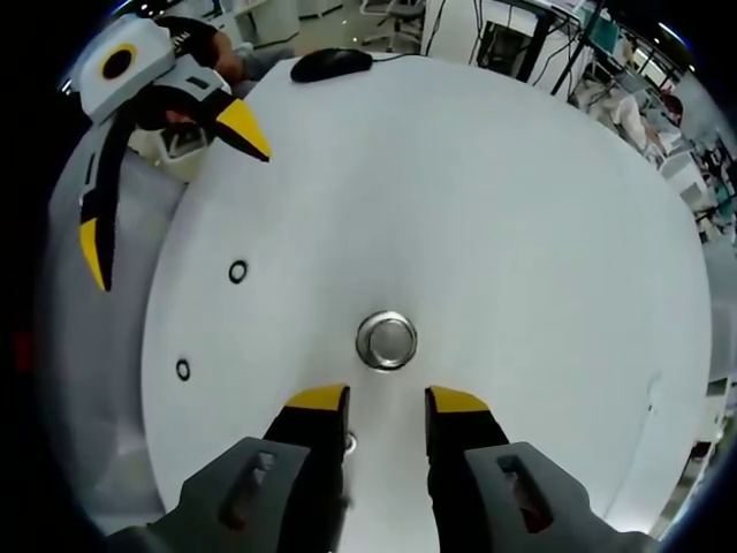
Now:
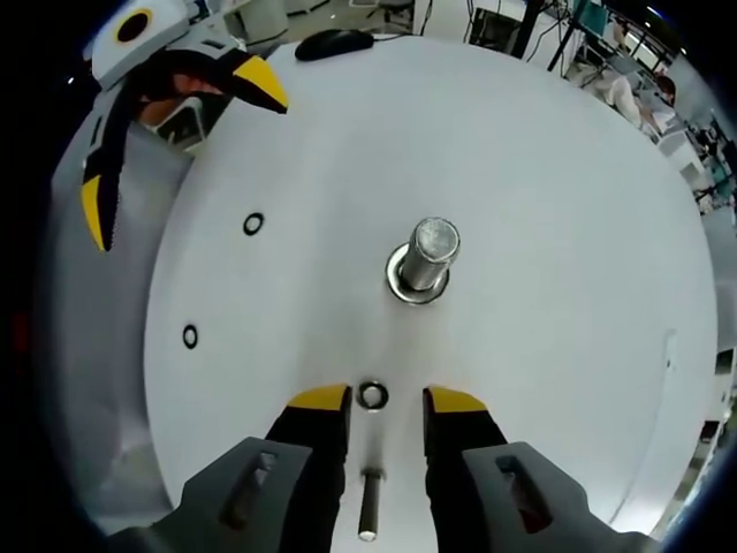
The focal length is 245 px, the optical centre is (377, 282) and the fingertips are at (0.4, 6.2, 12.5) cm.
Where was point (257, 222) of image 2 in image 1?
[242, 270]
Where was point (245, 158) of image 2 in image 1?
[233, 197]
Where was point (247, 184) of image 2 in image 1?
[233, 227]
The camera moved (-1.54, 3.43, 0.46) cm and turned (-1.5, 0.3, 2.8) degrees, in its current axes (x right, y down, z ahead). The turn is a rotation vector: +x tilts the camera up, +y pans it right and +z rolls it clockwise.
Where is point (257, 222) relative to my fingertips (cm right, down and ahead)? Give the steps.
In image 1: (242, 270)
Lens distortion: too large to triangulate
Estimated depth ≈ 15.9 cm
Right of the camera ≈ -8.7 cm
Down from the camera ≈ -4.3 cm
Offset = (right, down, depth) − fingertips = (-8.7, -4.3, 15.9) − (0.4, 6.2, 12.5) = (-9.1, -10.5, 3.4) cm
Is that point where the fingertips would close? no
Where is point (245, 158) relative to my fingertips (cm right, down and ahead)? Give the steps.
In image 1: (233, 197)
Lens distortion: too large to triangulate
Estimated depth ≈ 17.5 cm
Right of the camera ≈ -11.8 cm
Down from the camera ≈ -11.1 cm
Offset = (right, down, depth) − fingertips = (-11.8, -11.1, 17.5) − (0.4, 6.2, 12.5) = (-12.2, -17.3, 5.0) cm
Is that point where the fingertips would close? no
